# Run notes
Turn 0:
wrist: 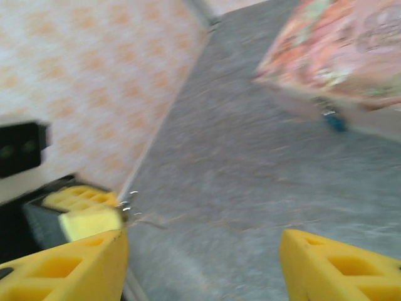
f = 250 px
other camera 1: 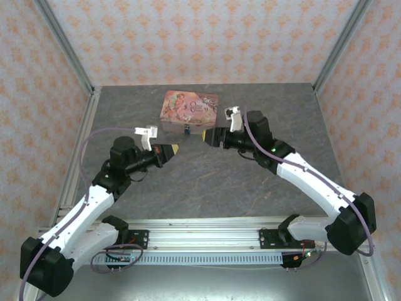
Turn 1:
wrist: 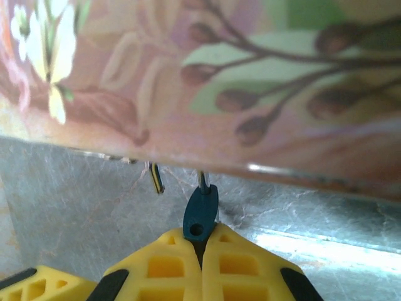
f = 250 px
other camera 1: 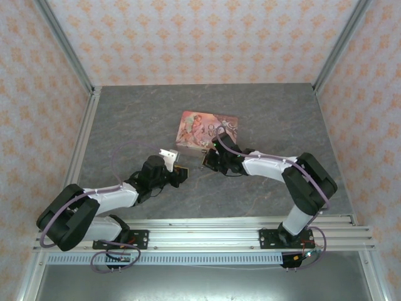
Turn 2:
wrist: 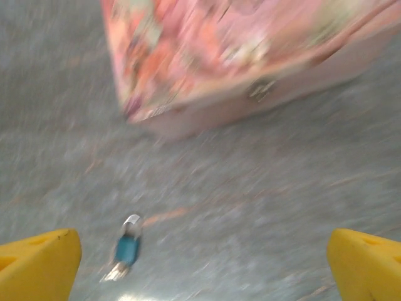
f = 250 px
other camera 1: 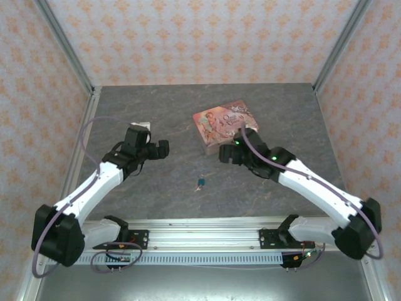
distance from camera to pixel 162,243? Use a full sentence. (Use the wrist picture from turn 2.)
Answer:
The estimated depth of pixel 162,243 from the camera is 269 millimetres.
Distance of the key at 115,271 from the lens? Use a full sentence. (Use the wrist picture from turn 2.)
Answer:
The distance from the camera to the key at 115,271 is 274 millimetres.
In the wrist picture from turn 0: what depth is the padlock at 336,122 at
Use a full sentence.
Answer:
The padlock at 336,122 sits 316 millimetres from the camera.
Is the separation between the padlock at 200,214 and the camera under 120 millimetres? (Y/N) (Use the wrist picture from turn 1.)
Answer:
Y
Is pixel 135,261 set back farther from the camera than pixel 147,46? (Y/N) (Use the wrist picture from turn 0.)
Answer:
N
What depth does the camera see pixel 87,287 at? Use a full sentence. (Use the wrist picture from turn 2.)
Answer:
From where the picture was taken, pixel 87,287 is about 278 millimetres away.
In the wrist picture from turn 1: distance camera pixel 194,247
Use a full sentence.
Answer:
From where the picture was taken, pixel 194,247 is about 76 millimetres away.
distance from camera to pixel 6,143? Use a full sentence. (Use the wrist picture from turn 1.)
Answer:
Pixel 6,143 has a depth from the camera of 394 millimetres.
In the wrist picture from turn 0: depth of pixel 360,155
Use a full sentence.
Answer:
The z-distance from the camera to pixel 360,155 is 310 millimetres.
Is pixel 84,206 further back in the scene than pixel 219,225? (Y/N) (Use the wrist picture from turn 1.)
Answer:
Y
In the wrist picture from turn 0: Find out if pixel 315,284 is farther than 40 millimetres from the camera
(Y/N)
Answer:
Y
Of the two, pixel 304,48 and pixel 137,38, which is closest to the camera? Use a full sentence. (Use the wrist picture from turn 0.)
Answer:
From the camera's viewpoint, the closer of pixel 304,48 and pixel 137,38 is pixel 304,48.
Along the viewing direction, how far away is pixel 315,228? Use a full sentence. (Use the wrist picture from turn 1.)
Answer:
Pixel 315,228 sits 108 millimetres from the camera.
